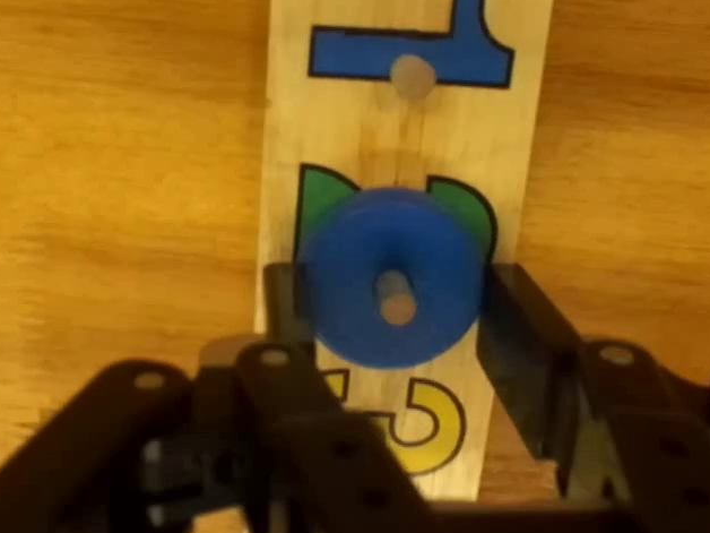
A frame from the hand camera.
Estimate the distance between the camera and the surface at x=446, y=34.
Answer:
17.1cm or so.
Checking: how far is the surface at x=85, y=277 from the surface at x=446, y=34?
Answer:
That's roughly 9.9cm.
What distance separates the surface at x=250, y=405 from the camera?
Answer:
It's 11.6cm away.
Estimate depth: the surface at x=263, y=128.
Answer:
It's about 17.6cm away.
Report the depth value at the surface at x=158, y=323.
Answer:
I'd say 19.7cm.
Estimate the distance between the camera and the surface at x=605, y=26.
Answer:
I'd estimate 17.9cm.
Compare the depth of the surface at x=709, y=415 and the surface at x=85, y=277. Which is farther?
Answer:
It would be the surface at x=85, y=277.
